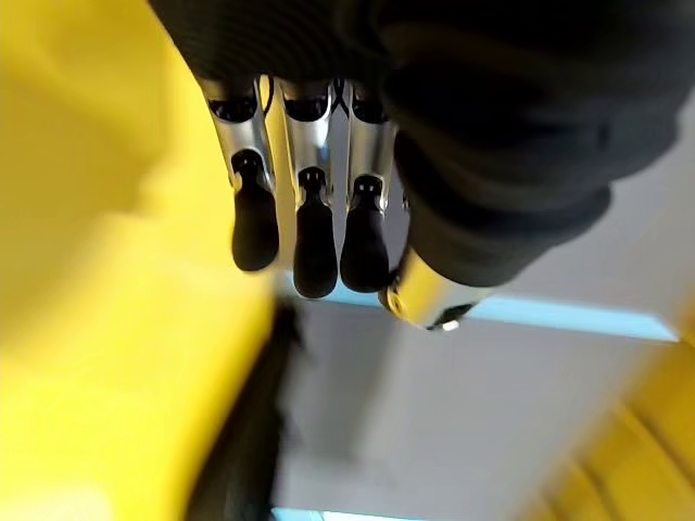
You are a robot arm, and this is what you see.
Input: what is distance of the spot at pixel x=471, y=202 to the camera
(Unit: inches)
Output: 2.8 inches.
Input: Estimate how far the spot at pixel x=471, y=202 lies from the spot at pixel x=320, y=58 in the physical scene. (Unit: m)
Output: 0.046 meters.
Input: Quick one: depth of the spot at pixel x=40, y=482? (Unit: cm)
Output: 7.8 centimeters.
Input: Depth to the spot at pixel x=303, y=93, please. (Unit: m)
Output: 0.112 meters.
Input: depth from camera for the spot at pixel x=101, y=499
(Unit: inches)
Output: 4.1 inches.
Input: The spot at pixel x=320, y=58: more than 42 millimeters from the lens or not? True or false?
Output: True.
